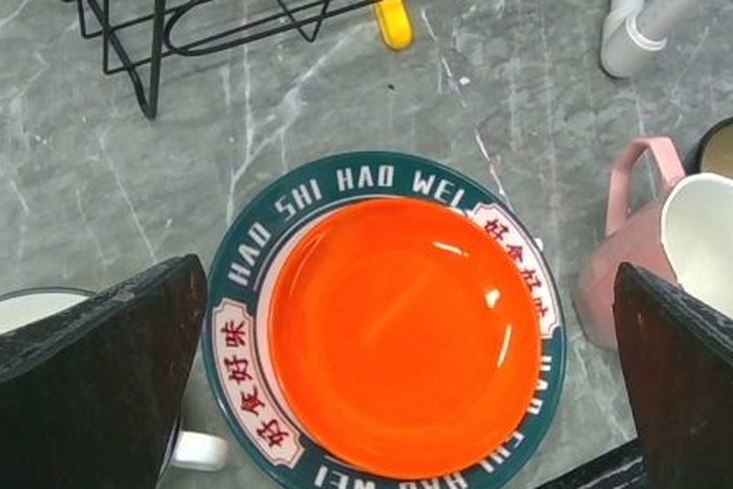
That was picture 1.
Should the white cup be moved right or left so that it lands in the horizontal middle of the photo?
right
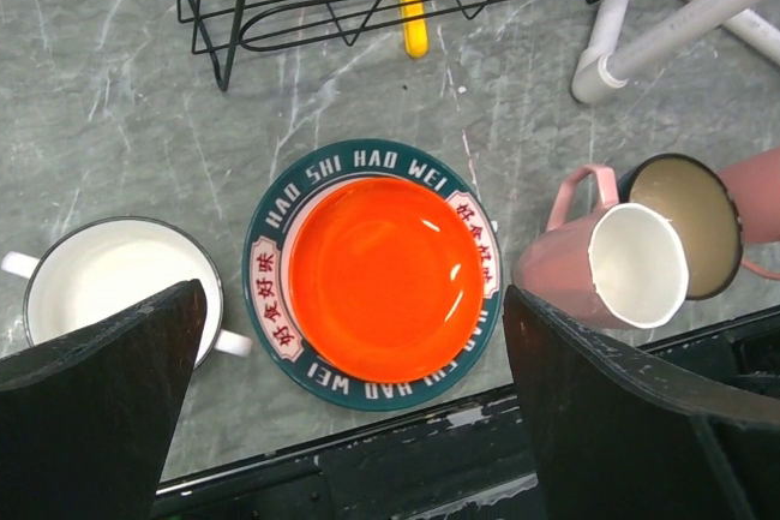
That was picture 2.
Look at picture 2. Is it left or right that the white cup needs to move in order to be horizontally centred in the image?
right
